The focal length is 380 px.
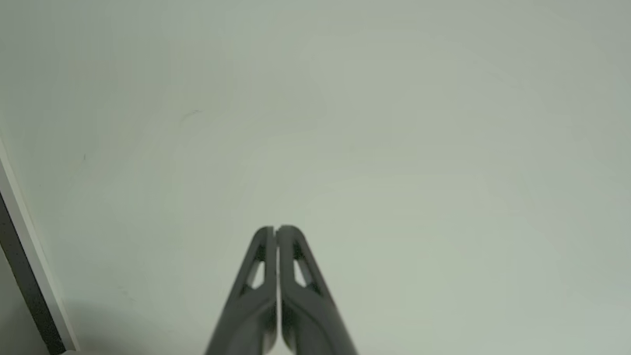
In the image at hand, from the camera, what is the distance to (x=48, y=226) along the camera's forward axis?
61.0 centimetres

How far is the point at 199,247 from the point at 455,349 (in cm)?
58.0

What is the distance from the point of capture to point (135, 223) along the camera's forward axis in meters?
0.622

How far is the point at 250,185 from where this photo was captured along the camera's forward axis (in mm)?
607

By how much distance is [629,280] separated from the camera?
74.0cm

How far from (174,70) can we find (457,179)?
18.01 inches

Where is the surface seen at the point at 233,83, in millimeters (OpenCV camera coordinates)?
(-116, -131, 534)

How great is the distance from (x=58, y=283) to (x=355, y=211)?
1.910 ft

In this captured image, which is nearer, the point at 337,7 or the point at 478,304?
the point at 337,7

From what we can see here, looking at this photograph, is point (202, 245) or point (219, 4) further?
point (202, 245)

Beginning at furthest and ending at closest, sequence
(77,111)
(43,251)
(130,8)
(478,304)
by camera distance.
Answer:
(478,304), (43,251), (77,111), (130,8)

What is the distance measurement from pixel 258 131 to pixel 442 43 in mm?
274

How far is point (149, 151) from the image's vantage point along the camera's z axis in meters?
0.566

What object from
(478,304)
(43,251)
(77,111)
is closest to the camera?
(77,111)

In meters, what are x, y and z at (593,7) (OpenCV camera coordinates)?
(0.350, -0.215, 0.529)

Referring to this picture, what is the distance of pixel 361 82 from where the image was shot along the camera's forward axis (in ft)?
1.805

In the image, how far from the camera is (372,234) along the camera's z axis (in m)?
0.668

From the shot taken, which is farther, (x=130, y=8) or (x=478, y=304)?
(x=478, y=304)

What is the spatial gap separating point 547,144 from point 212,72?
504mm

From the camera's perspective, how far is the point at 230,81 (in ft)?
1.745

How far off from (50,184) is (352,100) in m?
0.499

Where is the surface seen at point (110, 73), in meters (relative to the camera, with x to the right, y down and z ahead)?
(-0.285, -0.147, 0.510)

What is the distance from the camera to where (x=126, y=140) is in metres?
0.555
